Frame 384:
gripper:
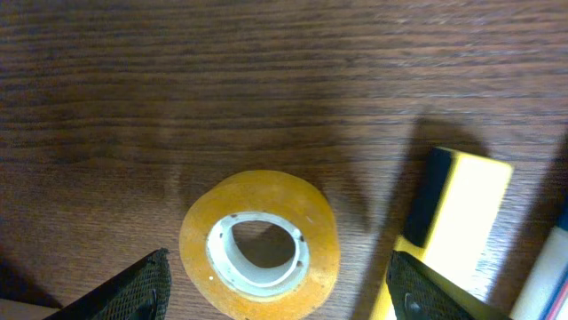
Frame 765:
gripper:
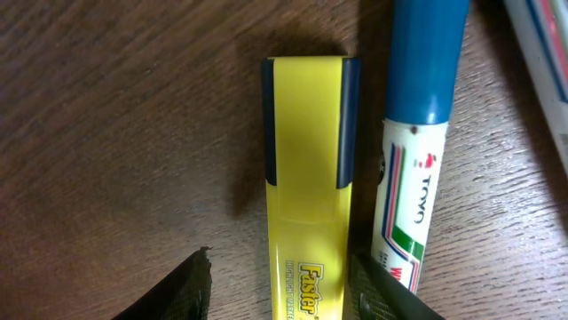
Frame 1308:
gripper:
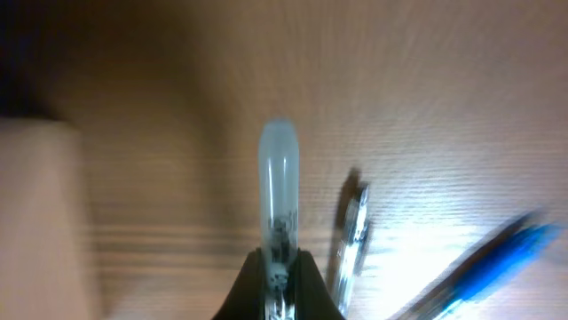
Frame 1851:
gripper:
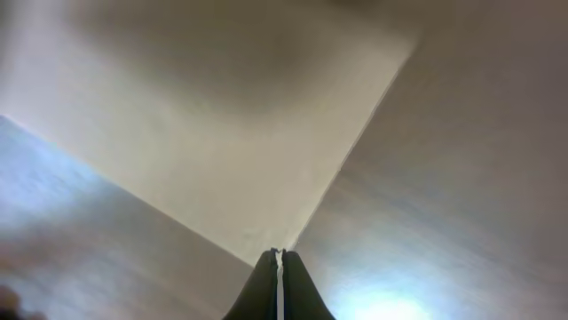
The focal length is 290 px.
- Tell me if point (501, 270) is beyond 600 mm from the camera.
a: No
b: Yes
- a
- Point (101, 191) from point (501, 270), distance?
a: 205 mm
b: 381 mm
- b
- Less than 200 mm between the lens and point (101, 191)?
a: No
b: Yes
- a
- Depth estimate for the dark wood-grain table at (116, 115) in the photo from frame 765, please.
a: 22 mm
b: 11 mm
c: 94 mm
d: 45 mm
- c
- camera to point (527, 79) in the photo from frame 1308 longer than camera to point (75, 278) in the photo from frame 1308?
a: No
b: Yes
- a
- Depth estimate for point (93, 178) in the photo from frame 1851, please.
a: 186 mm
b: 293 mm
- b
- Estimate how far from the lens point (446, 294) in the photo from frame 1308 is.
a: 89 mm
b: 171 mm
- b
